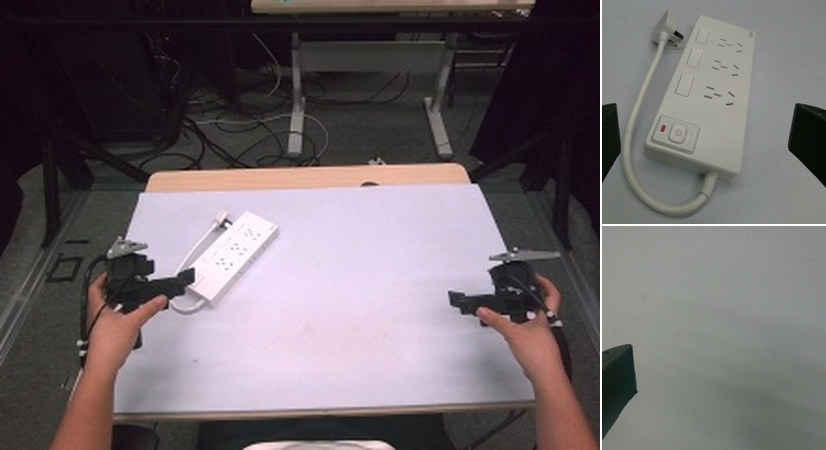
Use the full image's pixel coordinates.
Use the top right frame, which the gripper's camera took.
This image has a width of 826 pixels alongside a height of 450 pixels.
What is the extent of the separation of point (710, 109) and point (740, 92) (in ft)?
0.14

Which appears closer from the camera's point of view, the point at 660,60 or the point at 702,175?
the point at 702,175

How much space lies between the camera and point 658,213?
0.541 ft

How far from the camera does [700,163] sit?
175 millimetres

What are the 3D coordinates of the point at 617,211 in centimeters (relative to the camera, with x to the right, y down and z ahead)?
(-7.7, 8.0, 15.7)

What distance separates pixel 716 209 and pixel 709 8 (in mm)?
318

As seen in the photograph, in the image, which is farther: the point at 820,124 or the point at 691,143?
the point at 691,143

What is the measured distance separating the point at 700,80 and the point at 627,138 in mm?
97

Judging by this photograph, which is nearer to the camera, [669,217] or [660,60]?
[669,217]

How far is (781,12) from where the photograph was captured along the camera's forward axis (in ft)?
1.34

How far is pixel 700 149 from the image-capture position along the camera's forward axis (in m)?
0.18

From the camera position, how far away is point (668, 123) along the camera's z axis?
7.29 inches

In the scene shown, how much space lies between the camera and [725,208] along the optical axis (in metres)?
0.18

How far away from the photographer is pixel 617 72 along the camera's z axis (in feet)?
0.76

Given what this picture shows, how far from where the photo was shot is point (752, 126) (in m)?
0.24

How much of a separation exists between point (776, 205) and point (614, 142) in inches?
6.54

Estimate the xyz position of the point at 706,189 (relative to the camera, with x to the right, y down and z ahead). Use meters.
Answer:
(-0.006, 0.066, 0.176)
